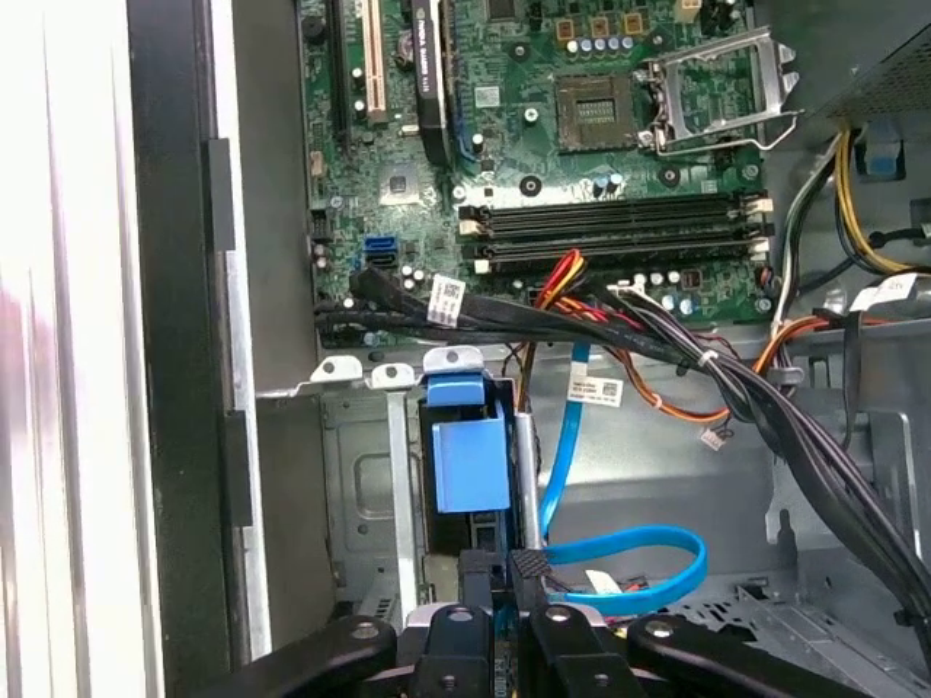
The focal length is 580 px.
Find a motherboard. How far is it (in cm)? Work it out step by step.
Location: (483, 131)
Opposite edges: (307, 163), (760, 163)
Size in the image = 760 − 307 = 453 px
True size ≈ 24.3 cm
Distance = focal length × true size / size in the image = 580 × 24.3 / 453 = 31.1 cm
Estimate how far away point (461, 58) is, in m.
0.315
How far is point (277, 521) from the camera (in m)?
0.230
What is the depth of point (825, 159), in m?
0.298
